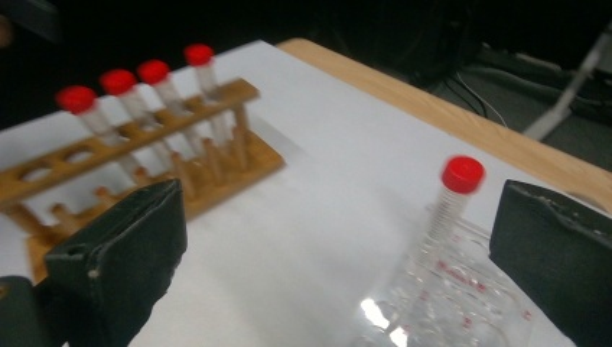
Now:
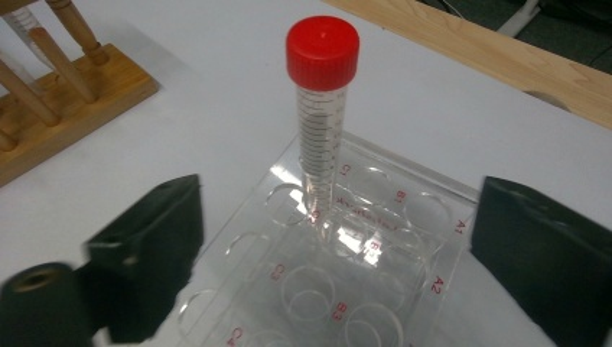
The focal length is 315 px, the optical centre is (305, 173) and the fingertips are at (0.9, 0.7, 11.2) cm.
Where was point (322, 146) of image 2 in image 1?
[445, 222]
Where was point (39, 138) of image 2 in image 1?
[211, 194]
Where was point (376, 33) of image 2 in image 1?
[444, 138]
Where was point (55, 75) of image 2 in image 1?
[220, 150]
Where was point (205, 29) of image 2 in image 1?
[313, 123]
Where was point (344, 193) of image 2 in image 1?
[453, 253]
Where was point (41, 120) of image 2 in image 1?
[213, 182]
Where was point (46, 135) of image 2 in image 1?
[215, 192]
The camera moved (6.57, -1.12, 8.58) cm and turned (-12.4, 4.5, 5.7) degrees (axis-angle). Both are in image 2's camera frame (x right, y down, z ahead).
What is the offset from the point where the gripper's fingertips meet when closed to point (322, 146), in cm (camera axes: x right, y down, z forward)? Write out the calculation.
Same point in image 1: (445, 222)
Lens distortion: small
With the camera's turn undone = (445, 222) rotated by (12.4, -4.5, -5.7) degrees = (416, 141)
Shift in x = 416 - 322 = 94 px
Pixels from centre = 416 - 305 = 111 px
Depth = (focal length · move right - pixels from centre · move ahead) / shift = (315 · 6.57 - 111 · 8.58) / 94 = (2069.55 - 952.38) / 94 = 1117.17 / 94 = 11.9 cm
Right of the camera = (x - centre x) · depth / focal length = (322 - 305) · 11.9 / 315 = 0.6 cm
Down from the camera = (y - centre y) · depth / focal length = (146 - 173) · 11.9 / 315 = -1.0 cm
From the fingertips = (right, down, depth) - fingertips = (0.6, -1.0, 11.9) - (0.9, 0.7, 11.2) = (-0.3, -1.7, 0.7) cm
Would the fingertips close on that exact spot? maybe
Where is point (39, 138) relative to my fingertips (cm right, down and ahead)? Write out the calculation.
Same point in image 1: (211, 194)
Lens distortion: small
With the camera's turn undone = (211, 194) rotated by (12.4, -4.5, -5.7) degrees = (182, 136)
Shift in x = 182 - 39 = 143 px
Pixels from centre = 182 - 305 = -123 px
Depth = (focal length · move right - pixels from centre · move ahead) / shift = (315 · 6.57 - (-123) · 8.58) / 143 = (2069.55 - (-1055.34)) / 143 = 3124.89 / 143 = 21.9 cm
Right of the camera ≈ -18.7 cm
Down from the camera ≈ -2.5 cm
From the fingertips = (right, down, depth) - fingertips = (-18.7, -2.5, 21.9) - (0.9, 0.7, 11.2) = (-19.6, -3.2, 10.7) cm
Would the fingertips close on that exact spot? no
